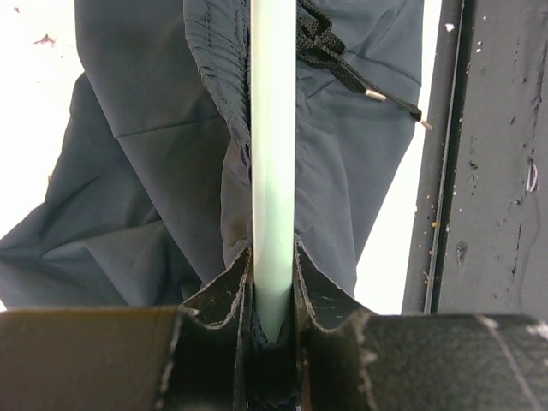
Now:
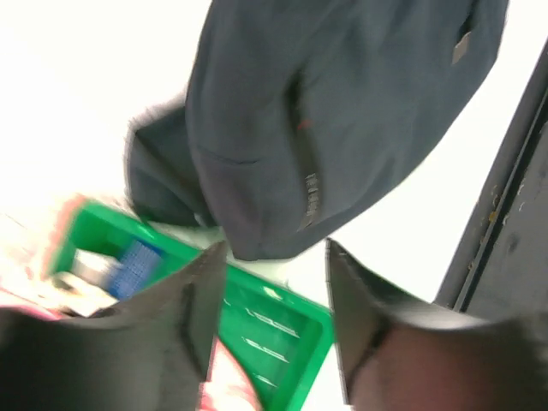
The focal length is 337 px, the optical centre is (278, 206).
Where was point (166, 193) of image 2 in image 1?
hidden
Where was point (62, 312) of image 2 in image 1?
out of view
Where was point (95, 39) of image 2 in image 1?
out of view
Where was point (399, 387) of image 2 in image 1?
on the gripper
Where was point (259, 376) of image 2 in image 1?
out of view
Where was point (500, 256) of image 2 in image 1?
[453, 266]
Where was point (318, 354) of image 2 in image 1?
out of view
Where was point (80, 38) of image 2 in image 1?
out of view
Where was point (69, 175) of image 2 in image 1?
out of view
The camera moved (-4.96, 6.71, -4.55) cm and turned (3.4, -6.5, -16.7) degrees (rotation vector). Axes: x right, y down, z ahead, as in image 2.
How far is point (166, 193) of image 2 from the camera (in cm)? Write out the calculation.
Same point in image 1: hidden, so can't triangulate
Estimated depth: about 31.5 cm
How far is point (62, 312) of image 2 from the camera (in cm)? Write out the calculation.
Same point in image 1: out of view, so can't triangulate
Estimated depth: about 27.8 cm
